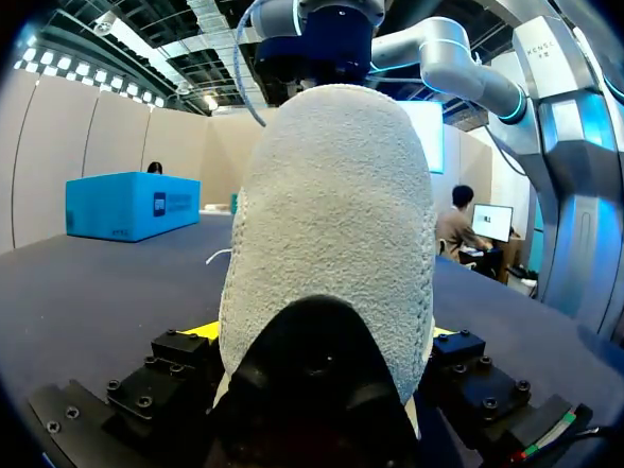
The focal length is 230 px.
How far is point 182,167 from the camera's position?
2262 millimetres

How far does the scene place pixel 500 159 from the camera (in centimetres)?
207.3

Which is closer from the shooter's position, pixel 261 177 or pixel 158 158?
pixel 261 177

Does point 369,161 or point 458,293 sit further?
point 458,293

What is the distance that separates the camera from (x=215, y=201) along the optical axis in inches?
97.63

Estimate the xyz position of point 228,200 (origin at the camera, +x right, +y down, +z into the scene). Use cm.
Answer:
(-98.1, -40.0, 249.7)

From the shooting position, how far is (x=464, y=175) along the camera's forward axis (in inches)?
81.98

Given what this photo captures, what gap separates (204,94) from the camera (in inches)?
170.86

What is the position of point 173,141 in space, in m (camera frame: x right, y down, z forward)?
(-1.616, -1.073, 2.091)

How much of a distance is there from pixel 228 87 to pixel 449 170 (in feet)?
16.552

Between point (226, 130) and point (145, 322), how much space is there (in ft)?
8.997

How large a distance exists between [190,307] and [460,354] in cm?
19.3

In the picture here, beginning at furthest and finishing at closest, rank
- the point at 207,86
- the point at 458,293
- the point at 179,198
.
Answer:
the point at 207,86, the point at 179,198, the point at 458,293

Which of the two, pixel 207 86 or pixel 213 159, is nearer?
pixel 213 159

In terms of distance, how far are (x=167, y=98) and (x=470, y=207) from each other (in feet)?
22.105

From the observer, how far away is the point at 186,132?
2.183 metres

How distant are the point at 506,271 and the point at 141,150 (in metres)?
4.108

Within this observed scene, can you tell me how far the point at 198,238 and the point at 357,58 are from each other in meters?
0.444

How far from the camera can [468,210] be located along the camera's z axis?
2.201 metres

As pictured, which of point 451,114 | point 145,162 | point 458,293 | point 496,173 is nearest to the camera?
point 458,293

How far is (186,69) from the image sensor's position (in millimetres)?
3513

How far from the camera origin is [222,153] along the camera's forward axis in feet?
7.883

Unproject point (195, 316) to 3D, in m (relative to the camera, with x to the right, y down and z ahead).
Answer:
(-0.094, 0.066, 0.155)
